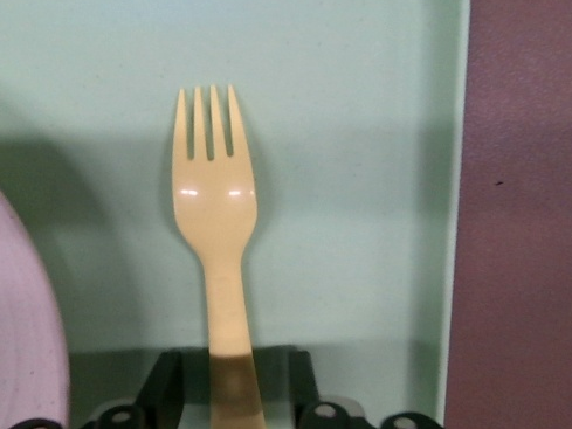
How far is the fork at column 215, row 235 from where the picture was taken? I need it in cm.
Approximately 14.1 centimeters
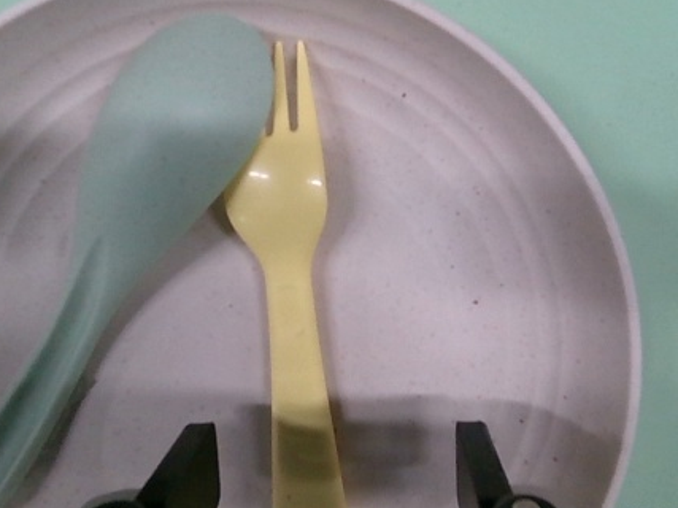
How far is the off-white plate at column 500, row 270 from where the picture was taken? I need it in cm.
Approximately 16.6 centimeters
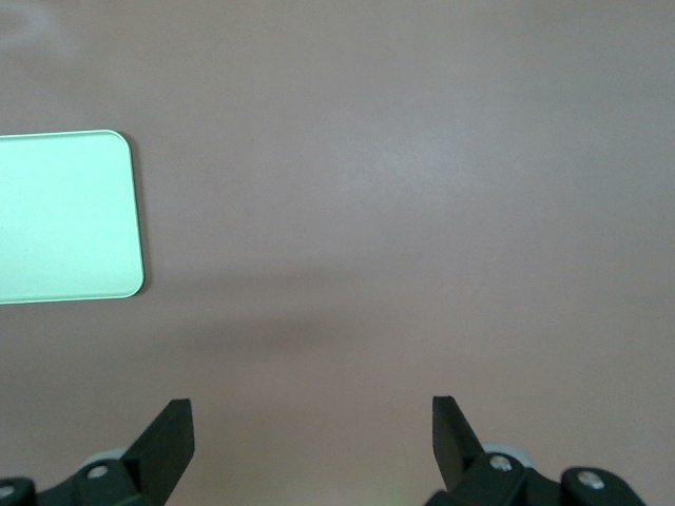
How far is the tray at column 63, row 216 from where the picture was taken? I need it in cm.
Approximately 65.0 centimeters
